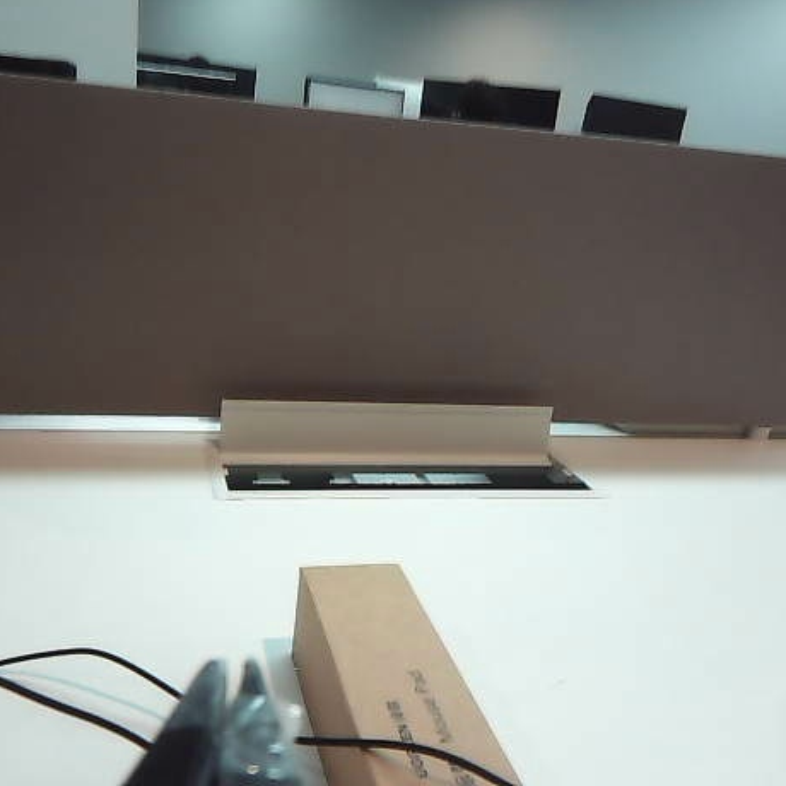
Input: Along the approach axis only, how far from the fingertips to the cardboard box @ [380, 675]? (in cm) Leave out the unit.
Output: 21.1
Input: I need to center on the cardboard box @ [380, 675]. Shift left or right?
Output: right
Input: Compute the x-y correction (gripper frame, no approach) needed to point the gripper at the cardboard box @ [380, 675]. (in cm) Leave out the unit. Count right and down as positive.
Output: 4.4, 24.8
